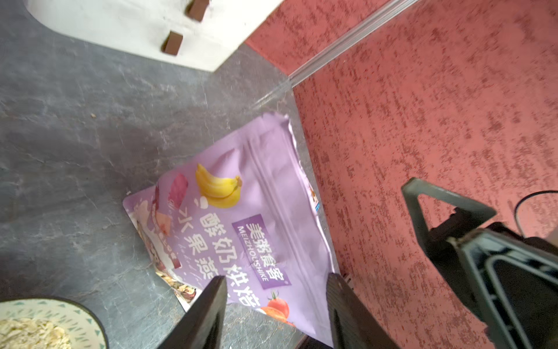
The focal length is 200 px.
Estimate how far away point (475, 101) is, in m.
0.506
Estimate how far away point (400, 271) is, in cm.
59.5
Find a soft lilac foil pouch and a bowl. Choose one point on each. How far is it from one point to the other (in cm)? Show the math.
Soft lilac foil pouch: pixel (252, 238), depth ~ 13.5 cm
Bowl: pixel (64, 313), depth ~ 14.6 cm
Offset across the image ~ 15.2 cm
Depth offset = 14.6 - 13.5 = 1.1 cm
Distance = sqrt(offset across the image**2 + depth offset**2) = sqrt(15.2**2 + 1.1**2) = 15.2 cm
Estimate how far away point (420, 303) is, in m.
0.565
